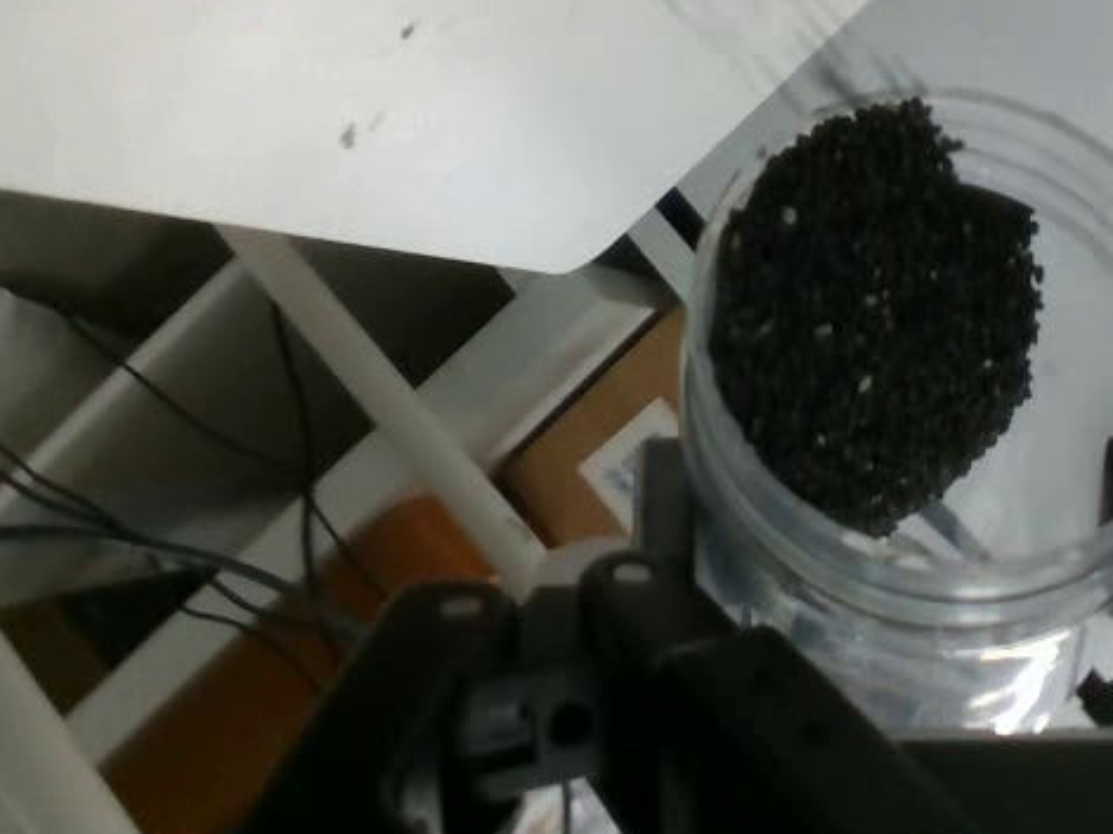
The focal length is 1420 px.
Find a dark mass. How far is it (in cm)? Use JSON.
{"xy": [873, 315], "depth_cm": 18.5}
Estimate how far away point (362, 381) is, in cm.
113.6
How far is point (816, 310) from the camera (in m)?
0.183
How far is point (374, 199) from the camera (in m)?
0.511
